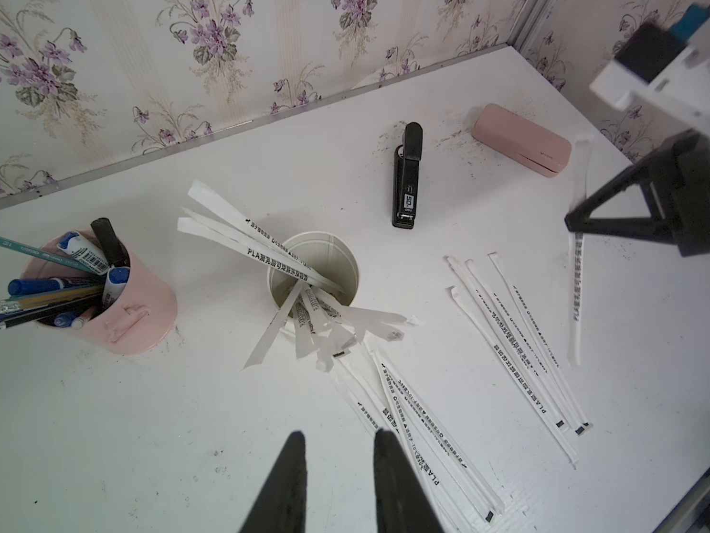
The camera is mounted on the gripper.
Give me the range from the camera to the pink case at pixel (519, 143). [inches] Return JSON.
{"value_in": 21.7}
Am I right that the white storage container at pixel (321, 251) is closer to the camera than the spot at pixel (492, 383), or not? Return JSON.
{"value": true}
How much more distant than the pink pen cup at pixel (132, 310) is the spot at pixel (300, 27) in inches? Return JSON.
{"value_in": 7.5}
